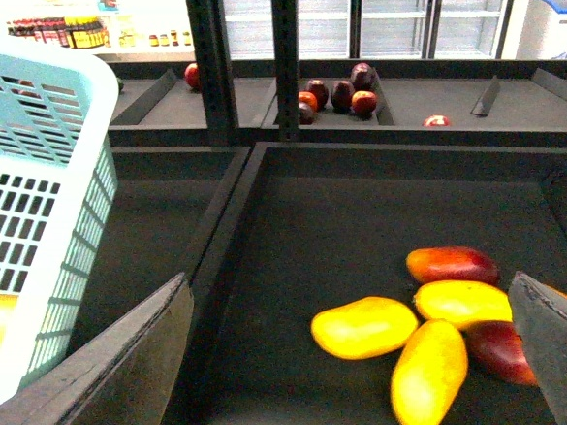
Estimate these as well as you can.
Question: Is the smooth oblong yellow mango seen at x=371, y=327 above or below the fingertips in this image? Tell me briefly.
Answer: The smooth oblong yellow mango seen at x=371, y=327 appears below the fingertips in the image.

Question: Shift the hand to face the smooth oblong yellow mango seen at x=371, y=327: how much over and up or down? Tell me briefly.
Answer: Jog 2.6 inches to the right and 11.8 inches down.

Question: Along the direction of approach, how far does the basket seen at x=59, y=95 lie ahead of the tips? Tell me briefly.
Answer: Around 9.5 inches to go.

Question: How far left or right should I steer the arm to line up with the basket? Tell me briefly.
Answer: Close to 8.6 inches to the left.

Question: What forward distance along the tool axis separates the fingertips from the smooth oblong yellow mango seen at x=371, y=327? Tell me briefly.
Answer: Something like 9.8 inches.

